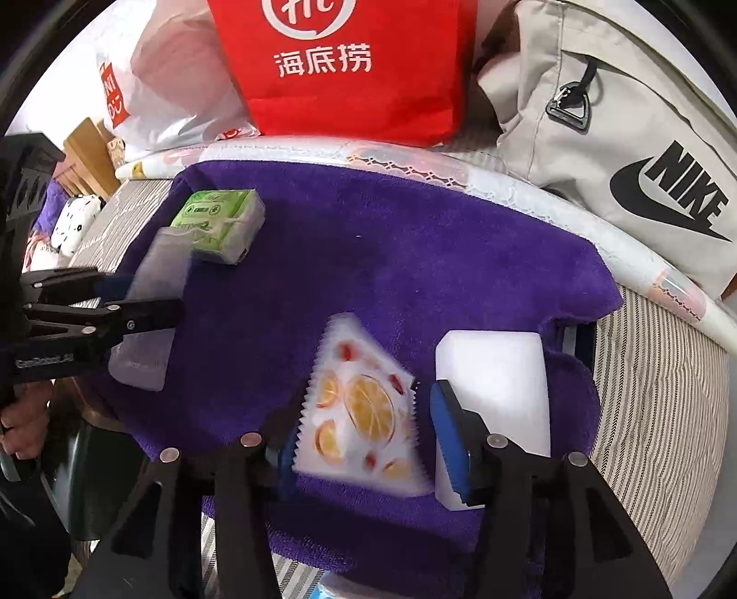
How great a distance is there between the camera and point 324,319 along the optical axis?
16.0 cm

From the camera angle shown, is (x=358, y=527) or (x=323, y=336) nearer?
(x=358, y=527)

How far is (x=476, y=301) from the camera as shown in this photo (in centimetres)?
15.4

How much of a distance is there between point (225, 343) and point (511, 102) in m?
0.270

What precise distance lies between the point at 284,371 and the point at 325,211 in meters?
0.109

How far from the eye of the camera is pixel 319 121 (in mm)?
226

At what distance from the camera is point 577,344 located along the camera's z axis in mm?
123

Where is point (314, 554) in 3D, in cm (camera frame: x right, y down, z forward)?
(-2.5, 10.2, 8.6)

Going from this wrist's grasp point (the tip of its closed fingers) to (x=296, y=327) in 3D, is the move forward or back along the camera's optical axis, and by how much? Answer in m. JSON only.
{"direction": "forward", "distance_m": 0.030}

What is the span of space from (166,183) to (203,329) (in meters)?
0.247

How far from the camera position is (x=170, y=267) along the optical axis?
13.4cm

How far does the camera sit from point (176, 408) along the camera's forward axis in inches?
5.55

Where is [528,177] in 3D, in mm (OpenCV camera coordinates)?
(114, -101, 171)

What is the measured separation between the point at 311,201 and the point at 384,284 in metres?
0.081

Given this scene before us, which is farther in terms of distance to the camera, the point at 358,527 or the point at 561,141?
the point at 561,141

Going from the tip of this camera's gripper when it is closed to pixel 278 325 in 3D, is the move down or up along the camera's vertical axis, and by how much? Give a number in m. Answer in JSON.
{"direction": "up", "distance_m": 0.030}

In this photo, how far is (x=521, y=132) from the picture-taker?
159 millimetres

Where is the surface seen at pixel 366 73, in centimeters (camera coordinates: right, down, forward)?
(-0.6, -19.2, 16.7)

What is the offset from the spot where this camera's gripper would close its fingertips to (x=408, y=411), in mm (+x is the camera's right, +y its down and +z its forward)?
(16, 11, 3)

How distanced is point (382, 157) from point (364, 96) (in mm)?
80

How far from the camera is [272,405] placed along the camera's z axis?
0.465 ft

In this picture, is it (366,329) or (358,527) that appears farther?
(366,329)

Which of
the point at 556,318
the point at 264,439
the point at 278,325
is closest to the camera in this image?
the point at 264,439

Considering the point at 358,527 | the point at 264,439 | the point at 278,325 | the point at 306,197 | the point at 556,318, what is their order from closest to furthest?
1. the point at 264,439
2. the point at 358,527
3. the point at 556,318
4. the point at 278,325
5. the point at 306,197

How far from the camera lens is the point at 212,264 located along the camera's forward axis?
0.185 m

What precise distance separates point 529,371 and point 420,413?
0.187ft

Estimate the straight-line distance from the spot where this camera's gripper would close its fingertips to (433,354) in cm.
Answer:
3.8
